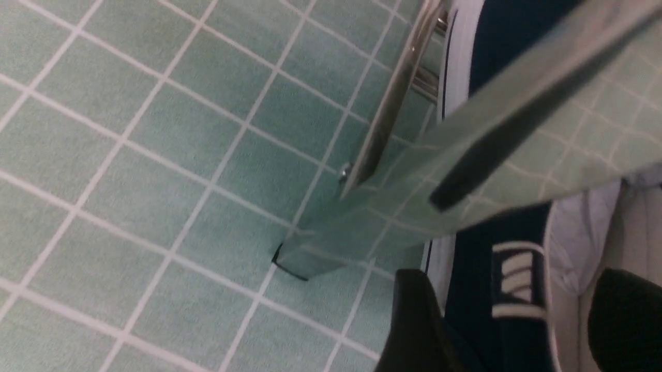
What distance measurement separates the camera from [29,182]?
0.215 m

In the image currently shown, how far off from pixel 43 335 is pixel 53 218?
52 millimetres

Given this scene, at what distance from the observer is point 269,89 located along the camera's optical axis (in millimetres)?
268

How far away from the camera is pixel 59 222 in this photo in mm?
215

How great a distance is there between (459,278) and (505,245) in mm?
18

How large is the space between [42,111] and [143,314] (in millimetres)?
109

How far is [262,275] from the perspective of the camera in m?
0.239

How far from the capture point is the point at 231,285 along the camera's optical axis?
0.761 feet

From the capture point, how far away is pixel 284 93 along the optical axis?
10.67 inches

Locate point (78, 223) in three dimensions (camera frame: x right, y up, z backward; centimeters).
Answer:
(-11.8, -1.5, -21.8)

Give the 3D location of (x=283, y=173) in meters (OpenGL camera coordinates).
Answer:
(-0.028, 0.010, -0.257)

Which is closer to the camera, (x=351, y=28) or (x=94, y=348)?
(x=94, y=348)

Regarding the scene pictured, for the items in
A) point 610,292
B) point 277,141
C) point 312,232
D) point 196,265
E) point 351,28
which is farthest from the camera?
point 351,28

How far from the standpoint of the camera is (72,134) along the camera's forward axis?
227 millimetres

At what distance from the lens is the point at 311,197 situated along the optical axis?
25.9cm

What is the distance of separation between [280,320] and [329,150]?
9.9cm

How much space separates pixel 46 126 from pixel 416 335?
0.213m

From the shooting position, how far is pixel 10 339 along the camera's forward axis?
196 millimetres

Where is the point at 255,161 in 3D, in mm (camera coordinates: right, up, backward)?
(-43, 17, -254)

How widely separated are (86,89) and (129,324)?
0.118 metres

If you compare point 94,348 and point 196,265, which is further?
point 196,265

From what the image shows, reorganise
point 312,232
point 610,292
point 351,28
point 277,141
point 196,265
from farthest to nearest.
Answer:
point 351,28 → point 277,141 → point 196,265 → point 312,232 → point 610,292
